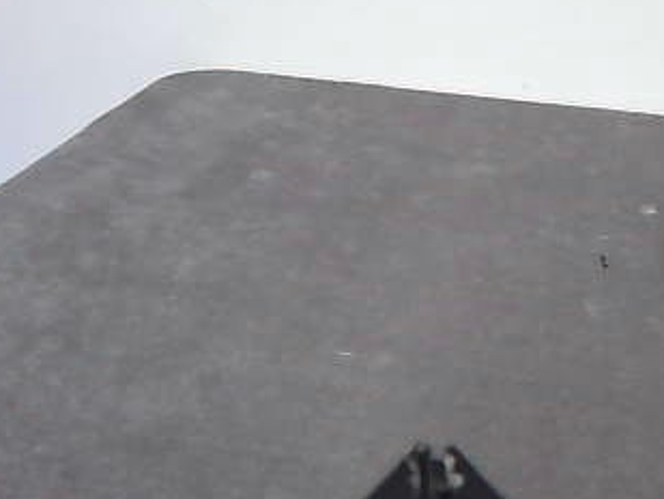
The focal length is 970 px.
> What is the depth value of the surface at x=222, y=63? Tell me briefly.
31.3 inches.
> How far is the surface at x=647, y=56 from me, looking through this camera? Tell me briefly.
The camera is 28.3 inches from the surface at x=647, y=56.
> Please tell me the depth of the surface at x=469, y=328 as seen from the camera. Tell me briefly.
Around 17.1 inches.
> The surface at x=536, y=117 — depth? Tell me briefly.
28.3 inches, roughly.
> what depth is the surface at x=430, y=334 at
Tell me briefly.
Estimated at 16.9 inches.
